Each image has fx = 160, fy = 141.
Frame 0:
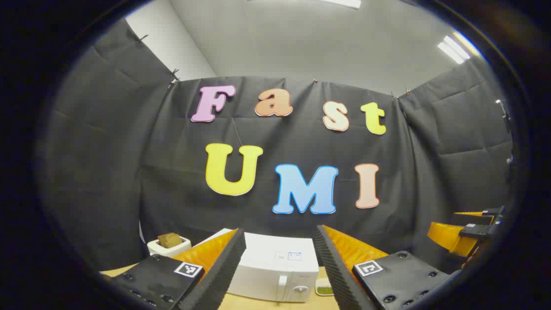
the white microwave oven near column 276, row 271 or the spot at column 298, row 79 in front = The white microwave oven near column 276, row 271.
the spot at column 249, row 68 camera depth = 2524 mm.
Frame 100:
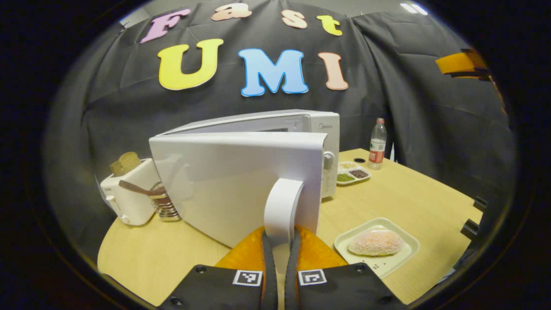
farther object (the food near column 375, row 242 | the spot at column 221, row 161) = The food near column 375, row 242.
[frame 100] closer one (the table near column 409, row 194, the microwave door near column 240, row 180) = The microwave door.
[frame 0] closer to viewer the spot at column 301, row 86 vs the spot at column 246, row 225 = The spot at column 246, row 225.
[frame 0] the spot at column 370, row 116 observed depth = 1044 mm.
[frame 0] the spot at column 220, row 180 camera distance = 865 mm.
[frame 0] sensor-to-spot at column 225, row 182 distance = 863 mm.
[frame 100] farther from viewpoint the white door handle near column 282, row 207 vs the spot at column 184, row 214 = The spot at column 184, row 214.
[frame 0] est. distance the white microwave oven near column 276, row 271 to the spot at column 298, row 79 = 1365 mm.
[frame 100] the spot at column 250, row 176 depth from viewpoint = 144 mm.
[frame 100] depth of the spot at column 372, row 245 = 218 mm.
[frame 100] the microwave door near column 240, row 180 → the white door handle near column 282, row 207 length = 61 mm.
